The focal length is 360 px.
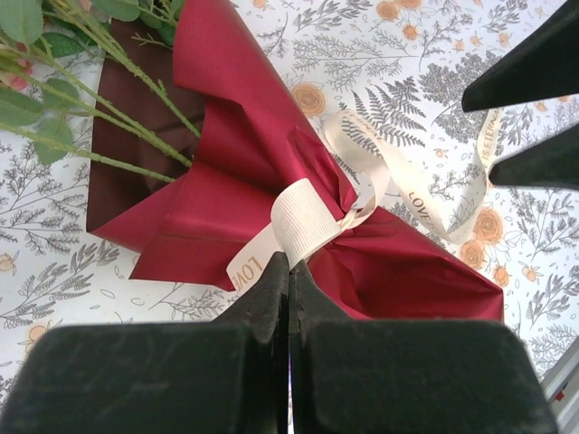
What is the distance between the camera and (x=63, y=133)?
0.310 metres

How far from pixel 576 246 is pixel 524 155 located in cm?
35.7

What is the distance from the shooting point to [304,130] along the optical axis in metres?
0.268

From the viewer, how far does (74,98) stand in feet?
1.041

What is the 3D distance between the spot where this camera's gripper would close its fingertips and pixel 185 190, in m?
0.108

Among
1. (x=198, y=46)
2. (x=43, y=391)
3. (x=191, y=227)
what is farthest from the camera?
(x=198, y=46)

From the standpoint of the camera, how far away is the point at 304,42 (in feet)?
1.296

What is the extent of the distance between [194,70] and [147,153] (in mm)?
90

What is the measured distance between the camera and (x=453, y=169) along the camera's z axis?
39.2cm

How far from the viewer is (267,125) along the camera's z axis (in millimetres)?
261

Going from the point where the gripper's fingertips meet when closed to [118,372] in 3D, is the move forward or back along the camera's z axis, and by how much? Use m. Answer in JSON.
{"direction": "back", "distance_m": 0.118}

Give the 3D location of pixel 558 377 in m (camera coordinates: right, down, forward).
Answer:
(0.275, 0.162, 0.355)

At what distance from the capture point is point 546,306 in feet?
1.222

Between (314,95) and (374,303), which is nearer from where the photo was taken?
(374,303)

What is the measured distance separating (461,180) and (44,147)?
16.32 inches

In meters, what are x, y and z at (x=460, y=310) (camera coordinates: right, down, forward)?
(0.119, 0.063, 0.240)

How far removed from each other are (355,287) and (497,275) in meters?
0.184

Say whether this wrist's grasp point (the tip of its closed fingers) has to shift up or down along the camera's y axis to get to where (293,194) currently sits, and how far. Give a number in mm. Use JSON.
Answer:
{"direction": "up", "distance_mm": 27}

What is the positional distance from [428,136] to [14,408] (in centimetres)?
42.4

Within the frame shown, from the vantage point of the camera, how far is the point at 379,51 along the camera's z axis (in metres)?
0.414

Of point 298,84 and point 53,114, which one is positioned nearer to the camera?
point 53,114

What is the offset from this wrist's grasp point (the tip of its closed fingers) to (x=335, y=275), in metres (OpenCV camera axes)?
(0.035, 0.024, 0.112)

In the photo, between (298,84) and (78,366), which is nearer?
(78,366)

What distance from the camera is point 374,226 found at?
28.5cm

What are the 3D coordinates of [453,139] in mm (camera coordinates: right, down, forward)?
(192, -89, 403)

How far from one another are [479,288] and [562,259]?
8.78 inches

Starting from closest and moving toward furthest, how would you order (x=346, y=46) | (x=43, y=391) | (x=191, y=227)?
(x=43, y=391)
(x=191, y=227)
(x=346, y=46)
